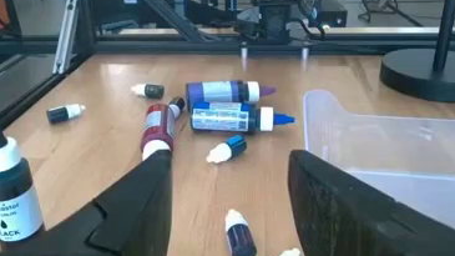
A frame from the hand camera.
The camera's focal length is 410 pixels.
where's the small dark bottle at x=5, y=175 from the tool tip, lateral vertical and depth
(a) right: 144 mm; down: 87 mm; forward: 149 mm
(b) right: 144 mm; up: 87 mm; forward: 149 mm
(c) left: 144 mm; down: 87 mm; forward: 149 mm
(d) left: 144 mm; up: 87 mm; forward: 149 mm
c
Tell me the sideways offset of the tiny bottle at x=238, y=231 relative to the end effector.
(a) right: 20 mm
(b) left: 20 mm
a
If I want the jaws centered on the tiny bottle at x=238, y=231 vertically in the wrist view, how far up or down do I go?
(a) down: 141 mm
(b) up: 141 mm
a
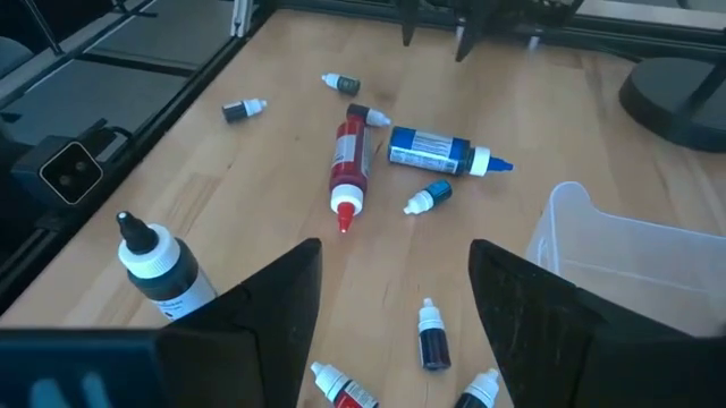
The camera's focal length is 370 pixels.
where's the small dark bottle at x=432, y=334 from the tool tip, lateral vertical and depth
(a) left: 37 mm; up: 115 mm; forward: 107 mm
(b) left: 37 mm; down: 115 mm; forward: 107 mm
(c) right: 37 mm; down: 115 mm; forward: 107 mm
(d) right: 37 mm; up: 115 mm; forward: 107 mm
c
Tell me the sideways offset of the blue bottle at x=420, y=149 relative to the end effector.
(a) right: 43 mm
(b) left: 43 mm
a
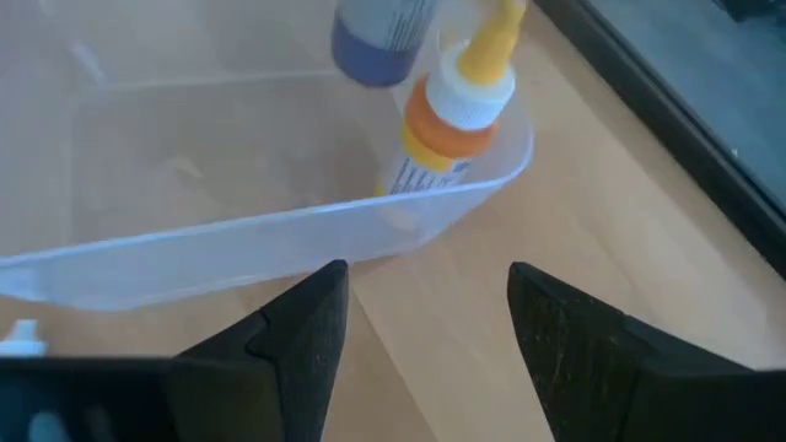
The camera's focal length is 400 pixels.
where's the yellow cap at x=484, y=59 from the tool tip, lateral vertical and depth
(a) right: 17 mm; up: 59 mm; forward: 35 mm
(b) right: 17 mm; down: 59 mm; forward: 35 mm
a
